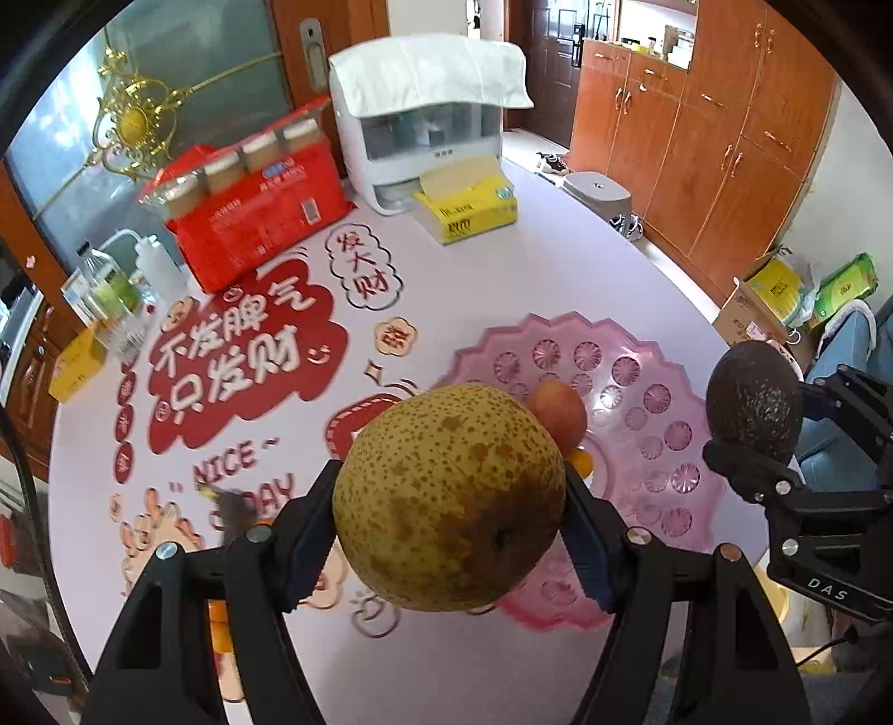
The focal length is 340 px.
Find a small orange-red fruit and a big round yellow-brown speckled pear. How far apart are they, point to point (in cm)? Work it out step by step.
Small orange-red fruit: pixel (561, 410), depth ≈ 26.4 cm
Big round yellow-brown speckled pear: pixel (450, 497), depth ≈ 7.0 cm
Gap in the image plane ≈ 9.3 cm
Depth gap = 26.4 - 7.0 = 19.4 cm
Straight-line distance = sqrt(gap in the image plane^2 + depth gap^2) = sqrt(9.3^2 + 19.4^2) = 21.5 cm
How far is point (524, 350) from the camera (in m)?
0.316
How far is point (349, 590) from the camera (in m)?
0.254
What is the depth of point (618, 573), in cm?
6.0
